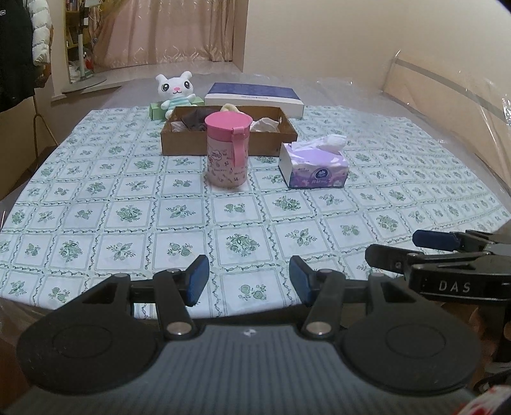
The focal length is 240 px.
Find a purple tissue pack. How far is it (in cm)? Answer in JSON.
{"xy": [315, 167], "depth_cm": 47.5}
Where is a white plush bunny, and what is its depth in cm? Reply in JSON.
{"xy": [175, 91], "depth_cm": 69.6}
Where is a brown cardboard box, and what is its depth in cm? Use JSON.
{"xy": [179, 139], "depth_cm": 54.3}
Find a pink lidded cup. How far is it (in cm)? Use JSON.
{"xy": [227, 150], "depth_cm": 44.1}
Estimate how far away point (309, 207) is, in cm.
45.8
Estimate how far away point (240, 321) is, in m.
0.298
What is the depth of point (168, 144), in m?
0.550
